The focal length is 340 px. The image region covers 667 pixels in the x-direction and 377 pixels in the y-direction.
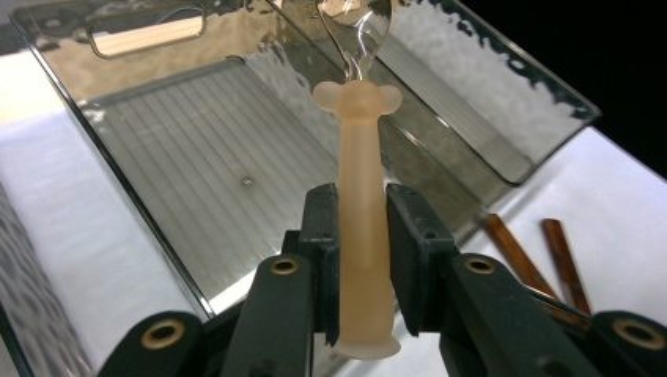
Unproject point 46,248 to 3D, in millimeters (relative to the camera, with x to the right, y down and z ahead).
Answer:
(-170, 36, 200)

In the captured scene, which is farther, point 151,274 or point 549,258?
point 549,258

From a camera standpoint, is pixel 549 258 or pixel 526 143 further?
pixel 526 143

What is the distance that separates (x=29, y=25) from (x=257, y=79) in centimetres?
15.9

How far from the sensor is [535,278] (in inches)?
10.34

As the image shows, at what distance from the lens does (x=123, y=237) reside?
8.43 inches

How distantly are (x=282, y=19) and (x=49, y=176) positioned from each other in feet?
0.644

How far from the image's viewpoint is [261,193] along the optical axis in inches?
9.97

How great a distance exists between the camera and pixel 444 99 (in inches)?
14.57

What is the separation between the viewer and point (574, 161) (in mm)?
367

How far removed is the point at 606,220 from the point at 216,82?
1.285 ft

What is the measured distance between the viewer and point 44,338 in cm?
13.9

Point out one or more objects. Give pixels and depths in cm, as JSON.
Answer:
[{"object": "plastic spoon", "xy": [364, 212], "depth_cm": 8.5}]

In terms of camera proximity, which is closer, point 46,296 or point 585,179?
point 46,296

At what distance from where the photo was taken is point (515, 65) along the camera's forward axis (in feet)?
1.061

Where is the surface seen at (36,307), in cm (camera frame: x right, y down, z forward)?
(-13.2, 5.3, 15.1)

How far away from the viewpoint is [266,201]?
0.823ft

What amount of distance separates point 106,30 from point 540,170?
1.293 feet
